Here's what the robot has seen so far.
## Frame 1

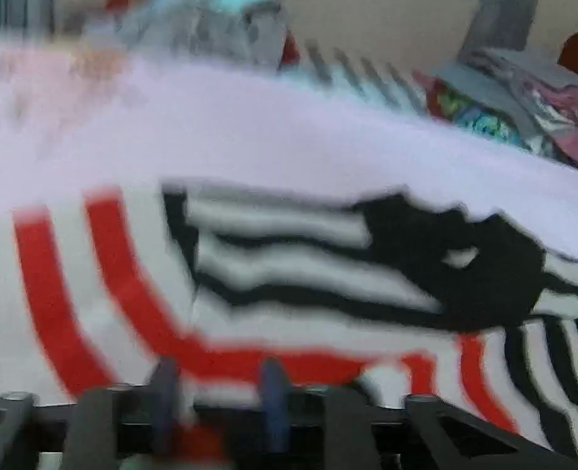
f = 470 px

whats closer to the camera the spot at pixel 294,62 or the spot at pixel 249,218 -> The spot at pixel 249,218
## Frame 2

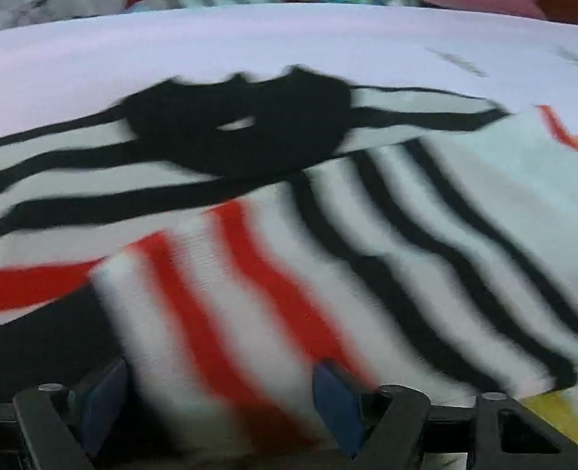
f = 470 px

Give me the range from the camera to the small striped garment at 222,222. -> 7.4in
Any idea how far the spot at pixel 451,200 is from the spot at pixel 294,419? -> 5.4in
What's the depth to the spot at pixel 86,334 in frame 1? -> 6.7in
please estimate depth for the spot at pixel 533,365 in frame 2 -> 6.6in
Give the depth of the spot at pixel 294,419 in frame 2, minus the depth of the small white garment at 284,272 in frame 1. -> -3.4in
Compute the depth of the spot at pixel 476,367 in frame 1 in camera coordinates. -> 8.2in
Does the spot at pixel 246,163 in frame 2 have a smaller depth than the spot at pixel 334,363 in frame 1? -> No
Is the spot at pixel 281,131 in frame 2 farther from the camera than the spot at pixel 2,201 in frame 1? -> Yes
